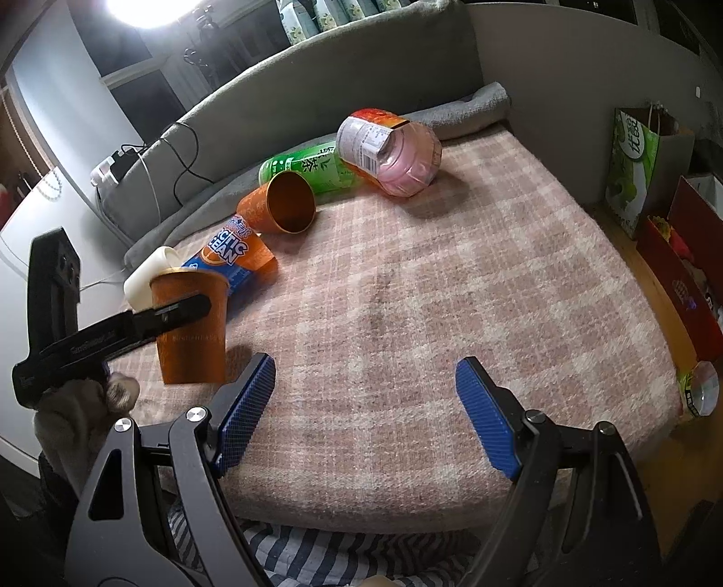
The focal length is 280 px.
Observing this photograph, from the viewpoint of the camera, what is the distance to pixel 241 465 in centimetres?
16.4

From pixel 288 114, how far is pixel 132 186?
387 millimetres

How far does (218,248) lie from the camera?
0.25m

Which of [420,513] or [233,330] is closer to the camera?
[420,513]

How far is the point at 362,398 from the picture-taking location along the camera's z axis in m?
0.17

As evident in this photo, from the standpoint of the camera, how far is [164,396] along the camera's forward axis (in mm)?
239

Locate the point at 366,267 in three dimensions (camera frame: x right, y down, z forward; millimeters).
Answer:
(3, -15, 238)

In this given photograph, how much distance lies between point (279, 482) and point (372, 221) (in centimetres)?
24.6

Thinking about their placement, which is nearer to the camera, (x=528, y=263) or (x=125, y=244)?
(x=528, y=263)

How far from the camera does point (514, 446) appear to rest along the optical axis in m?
0.06

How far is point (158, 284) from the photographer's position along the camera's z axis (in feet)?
0.56

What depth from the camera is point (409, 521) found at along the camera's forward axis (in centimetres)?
11.5

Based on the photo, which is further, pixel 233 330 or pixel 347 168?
pixel 347 168

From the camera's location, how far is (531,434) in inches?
2.51

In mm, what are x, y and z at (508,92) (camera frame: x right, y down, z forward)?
(221, -295, 307)

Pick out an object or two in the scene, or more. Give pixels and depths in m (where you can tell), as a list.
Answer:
- bright lamp glare (144, 9)
- grey wall (564, 81)
- grey padded headboard (326, 86): 0.319 m
- green paper bag (637, 166)
- pink-and-cream plaid blanket (429, 289): 0.200 m

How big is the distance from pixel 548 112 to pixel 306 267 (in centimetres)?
45.5

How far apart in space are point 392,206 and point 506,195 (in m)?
0.12
